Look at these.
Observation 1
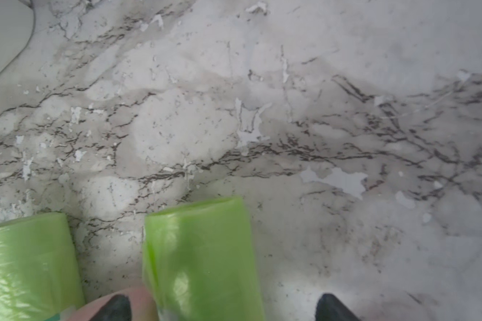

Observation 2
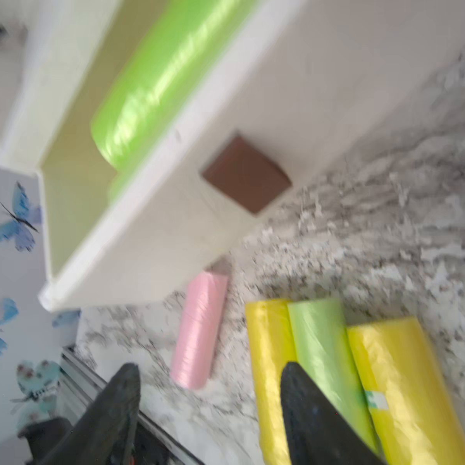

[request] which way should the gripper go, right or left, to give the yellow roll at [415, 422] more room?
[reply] Left
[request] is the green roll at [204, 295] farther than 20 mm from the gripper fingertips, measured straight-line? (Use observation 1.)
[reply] No
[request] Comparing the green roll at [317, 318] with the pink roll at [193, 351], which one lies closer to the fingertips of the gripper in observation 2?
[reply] The green roll
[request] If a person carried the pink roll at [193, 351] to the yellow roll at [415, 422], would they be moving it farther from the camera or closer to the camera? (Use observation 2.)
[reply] Closer
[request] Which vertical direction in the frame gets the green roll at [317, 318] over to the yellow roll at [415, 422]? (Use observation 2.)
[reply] Down
